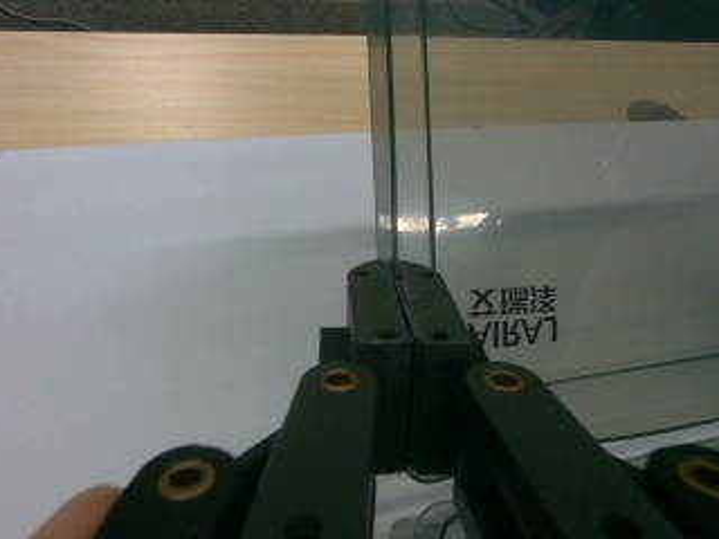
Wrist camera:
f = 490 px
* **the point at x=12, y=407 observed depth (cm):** 13.6
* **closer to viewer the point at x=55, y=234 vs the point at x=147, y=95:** point at x=55, y=234
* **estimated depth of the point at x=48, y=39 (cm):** 23.8
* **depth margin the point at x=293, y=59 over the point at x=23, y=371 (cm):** 12.8
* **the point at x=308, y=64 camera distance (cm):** 27.0
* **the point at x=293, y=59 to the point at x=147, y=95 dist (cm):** 8.2
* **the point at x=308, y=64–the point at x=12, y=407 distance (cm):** 21.7
